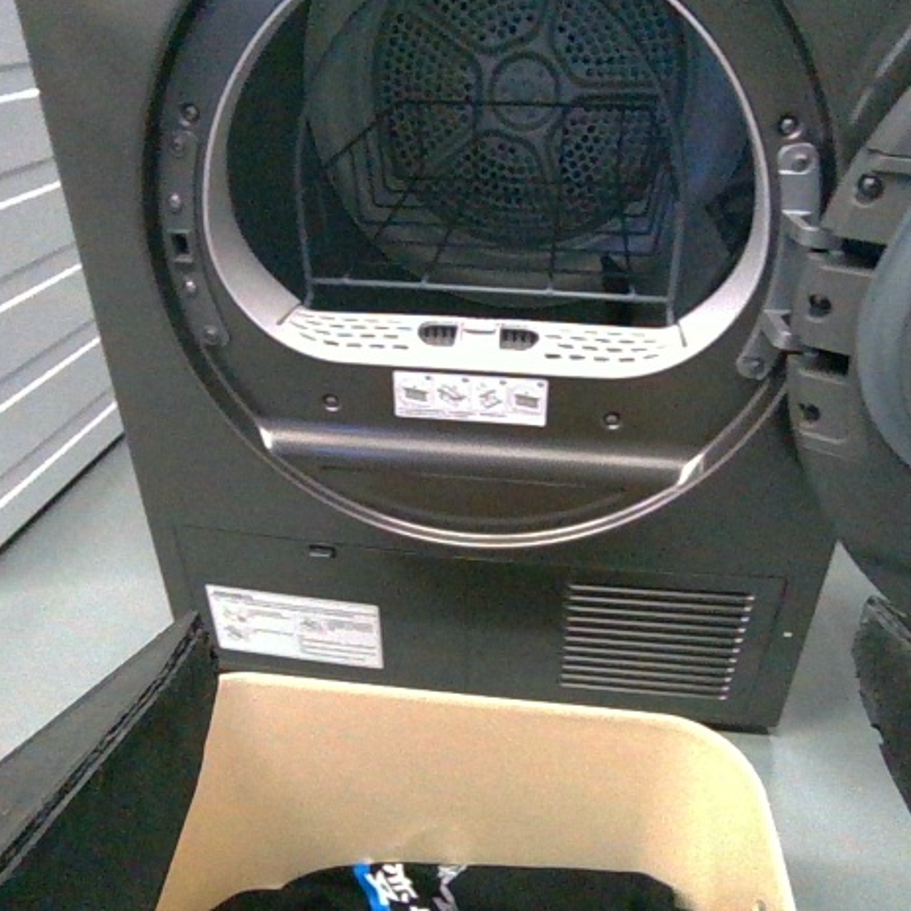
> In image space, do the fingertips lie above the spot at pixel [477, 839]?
yes
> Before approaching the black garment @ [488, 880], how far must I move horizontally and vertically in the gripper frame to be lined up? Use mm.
right by 13 mm, then down by 394 mm
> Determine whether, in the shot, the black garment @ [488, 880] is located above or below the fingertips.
below
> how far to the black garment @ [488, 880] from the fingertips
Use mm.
about 443 mm
